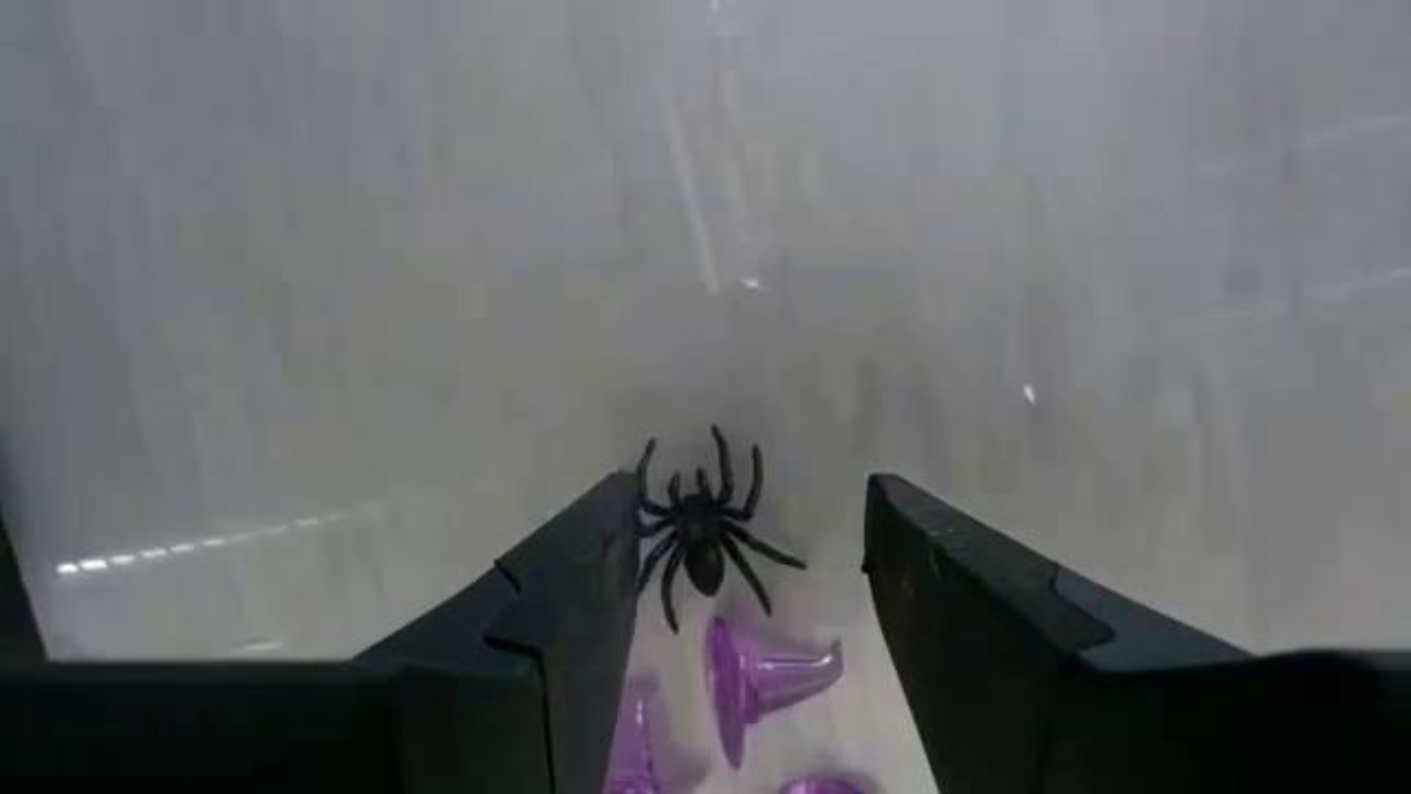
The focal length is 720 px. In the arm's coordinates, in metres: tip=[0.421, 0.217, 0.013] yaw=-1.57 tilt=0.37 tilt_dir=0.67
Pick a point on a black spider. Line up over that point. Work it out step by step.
Black spider: at (697, 517)
Going straight down, the gripper lands at: (780, 502)
Offset right in the image ~ -0.014 m
Offset up in the image ~ -0.002 m
Image right, in the arm's axes = (cos(yaw), sin(yaw)) = (cos(-1.57), sin(-1.57)) = (0.001, -1.000)
Image up, in the arm's axes = (-sin(yaw), cos(yaw)) = (1.000, 0.001)
Move = offset right * image right + offset up * image up = -0.014 * (0.001, -1.000) + (-0.002) * (1.000, 0.001) = (-0.002, 0.014) m
Target = tip + move = (0.421, 0.217) + (-0.002, 0.014) = (0.419, 0.231) m
Distance to move = sqrt((-0.002)**2 + 0.014**2) = 0.014 m
Lined up already (within 0.02 m)? 0.014 < 0.02, so yes
